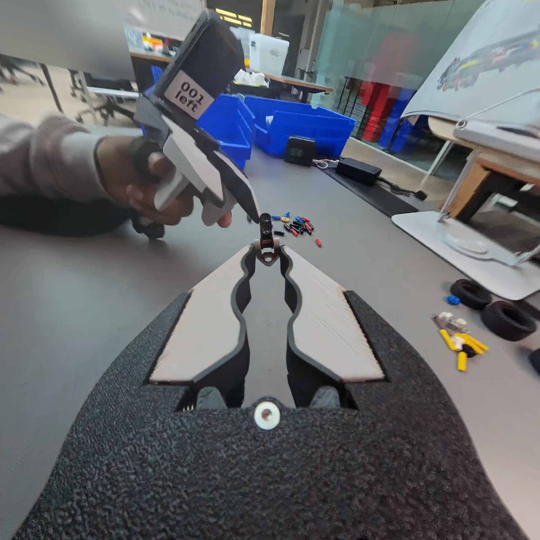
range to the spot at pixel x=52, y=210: 26.5 centimetres
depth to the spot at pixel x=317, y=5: 488.0 centimetres
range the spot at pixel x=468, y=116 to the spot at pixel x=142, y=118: 42.5 centimetres
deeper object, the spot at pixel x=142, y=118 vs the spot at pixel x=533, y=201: the spot at pixel x=533, y=201
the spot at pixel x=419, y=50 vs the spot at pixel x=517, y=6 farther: the spot at pixel x=419, y=50
